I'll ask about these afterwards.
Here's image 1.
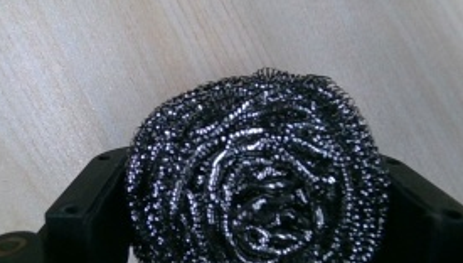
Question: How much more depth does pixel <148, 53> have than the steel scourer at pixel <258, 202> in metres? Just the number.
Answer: 0.048

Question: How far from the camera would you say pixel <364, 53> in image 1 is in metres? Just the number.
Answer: 0.112

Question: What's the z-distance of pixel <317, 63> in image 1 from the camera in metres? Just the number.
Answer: 0.111

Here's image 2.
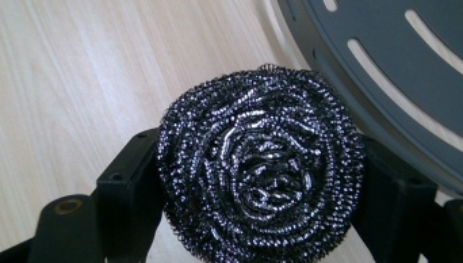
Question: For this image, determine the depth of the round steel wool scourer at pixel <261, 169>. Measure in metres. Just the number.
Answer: 0.065

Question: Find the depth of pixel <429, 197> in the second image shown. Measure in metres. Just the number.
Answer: 0.065

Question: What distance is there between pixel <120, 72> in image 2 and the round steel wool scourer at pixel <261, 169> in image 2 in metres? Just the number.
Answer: 0.156

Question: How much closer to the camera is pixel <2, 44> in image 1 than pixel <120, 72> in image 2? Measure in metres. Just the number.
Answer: 0.083

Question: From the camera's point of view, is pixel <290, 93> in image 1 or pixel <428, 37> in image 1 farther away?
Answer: pixel <428, 37> in image 1

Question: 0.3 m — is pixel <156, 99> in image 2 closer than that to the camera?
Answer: Yep.

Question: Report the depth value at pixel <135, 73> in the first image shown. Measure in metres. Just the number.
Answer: 0.109

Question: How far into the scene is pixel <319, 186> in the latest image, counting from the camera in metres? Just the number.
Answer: 0.066

